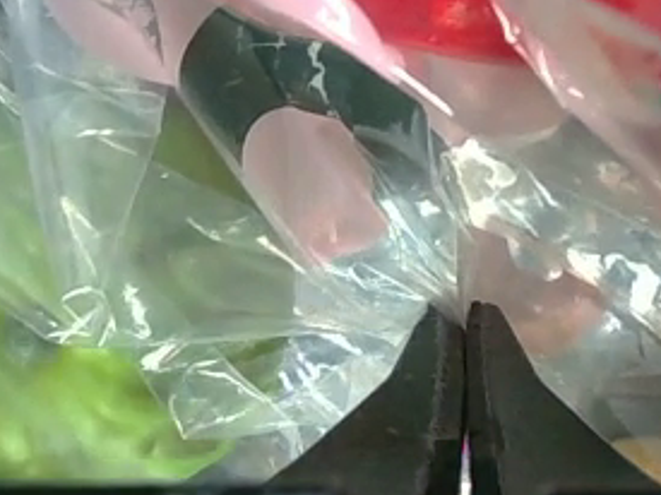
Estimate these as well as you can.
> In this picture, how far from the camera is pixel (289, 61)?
6.0 in.
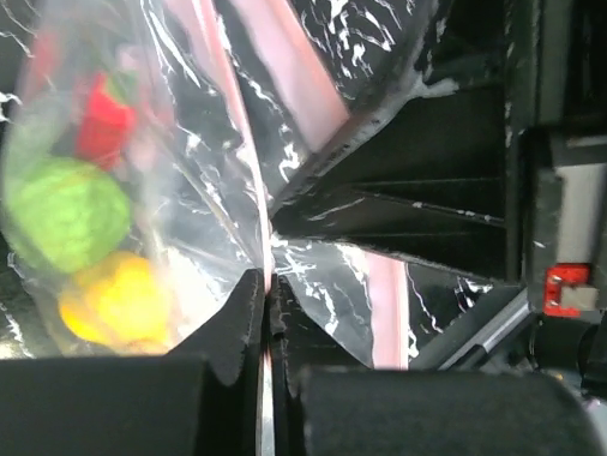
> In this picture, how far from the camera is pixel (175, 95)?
15.0 in.
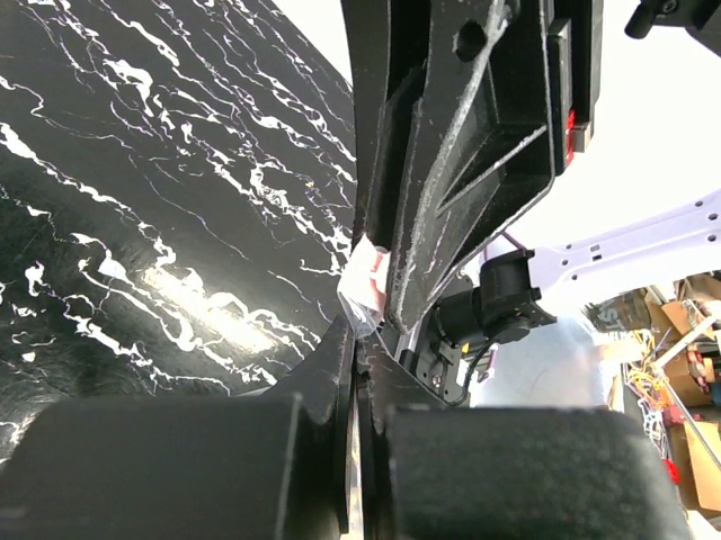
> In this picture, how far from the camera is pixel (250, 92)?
19.1 in.
